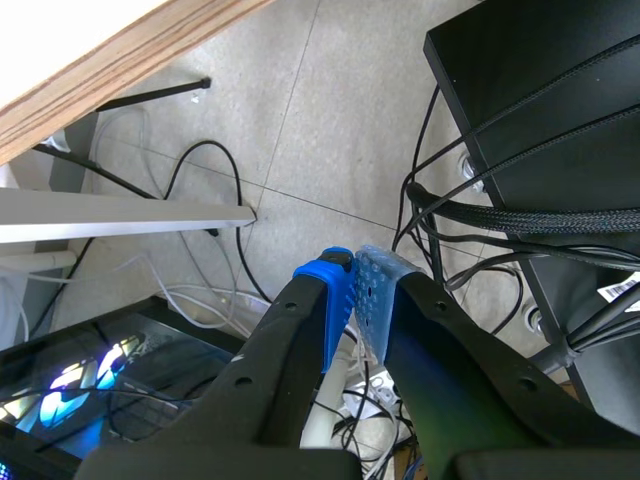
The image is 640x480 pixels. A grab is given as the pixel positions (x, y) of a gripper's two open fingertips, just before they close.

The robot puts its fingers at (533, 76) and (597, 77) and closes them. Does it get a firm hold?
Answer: No

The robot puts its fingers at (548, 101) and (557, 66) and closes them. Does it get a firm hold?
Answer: No

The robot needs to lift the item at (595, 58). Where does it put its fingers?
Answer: [[544, 69], [561, 98]]

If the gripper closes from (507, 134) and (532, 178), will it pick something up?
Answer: Yes

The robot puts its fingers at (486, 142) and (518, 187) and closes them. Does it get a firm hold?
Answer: Yes

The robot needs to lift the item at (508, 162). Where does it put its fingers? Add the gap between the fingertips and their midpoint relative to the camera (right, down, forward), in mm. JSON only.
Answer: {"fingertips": [[510, 138], [527, 174]], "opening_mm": 27, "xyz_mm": [136, -64, 272]}

